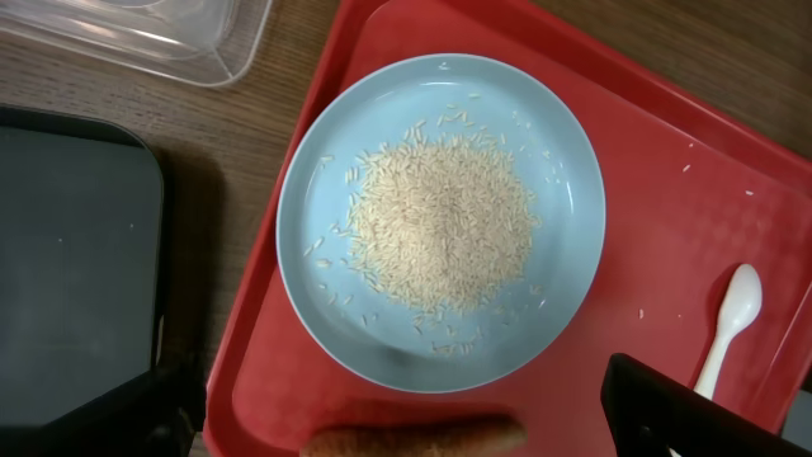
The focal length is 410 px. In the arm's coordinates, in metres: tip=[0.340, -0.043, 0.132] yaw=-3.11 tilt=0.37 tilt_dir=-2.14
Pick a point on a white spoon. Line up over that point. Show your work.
White spoon: at (740, 310)
Going straight down, the gripper lands at: (351, 255)
Offset right in the picture ≈ 0.277 m
Offset up in the picture ≈ -0.052 m
Picture right, in the arm's axes = (cos(yaw), sin(yaw)) = (cos(-3.11), sin(-3.11)) = (-1.000, -0.032)
Picture up, in the arm's axes = (-sin(yaw), cos(yaw)) = (0.032, -1.000)
Move = offset right × picture right + offset up × picture up = 0.277 × (-1.000, -0.032) + (-0.052) × (0.032, -1.000) = (-0.279, 0.043) m
Target = tip + move = (0.340, -0.043) + (-0.279, 0.043) = (0.061, 0.000) m
Distance to move = √((-0.279)² + 0.043²) = 0.282 m
Lined up before moving (within 0.02 m)? 0.282 ≥ 0.02, so no
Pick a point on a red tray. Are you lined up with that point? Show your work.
Red tray: at (689, 224)
Going straight down, the gripper lands at: (351, 255)
Offset right in the picture ≈ 0.229 m
Offset up in the picture ≈ 0.011 m
Picture right, in the arm's axes = (cos(yaw), sin(yaw)) = (cos(-3.11), sin(-3.11)) = (-1.000, -0.032)
Picture up, in the arm's axes = (-sin(yaw), cos(yaw)) = (0.032, -1.000)
Move = offset right × picture right + offset up × picture up = 0.229 × (-1.000, -0.032) + 0.011 × (0.032, -1.000) = (-0.229, -0.018) m
Target = tip + move = (0.340, -0.043) + (-0.229, -0.018) = (0.111, -0.061) m
Distance to move = √((-0.229)² + (-0.018)²) = 0.230 m
Lined up (within 0.02 m)? 0.230 ≥ 0.02, so no
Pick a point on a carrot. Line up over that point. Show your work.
Carrot: at (484, 437)
Going straight down, the gripper lands at: (351, 255)
Offset right in the picture ≈ 0.080 m
Offset up in the picture ≈ -0.119 m
Picture right, in the arm's axes = (cos(yaw), sin(yaw)) = (cos(-3.11), sin(-3.11)) = (-1.000, -0.032)
Picture up, in the arm's axes = (-sin(yaw), cos(yaw)) = (0.032, -1.000)
Move = offset right × picture right + offset up × picture up = 0.080 × (-1.000, -0.032) + (-0.119) × (0.032, -1.000) = (-0.084, 0.116) m
Target = tip + move = (0.340, -0.043) + (-0.084, 0.116) = (0.256, 0.073) m
Distance to move = √((-0.084)² + 0.116²) = 0.143 m
Lined up before moving (within 0.02 m)? 0.143 ≥ 0.02, so no
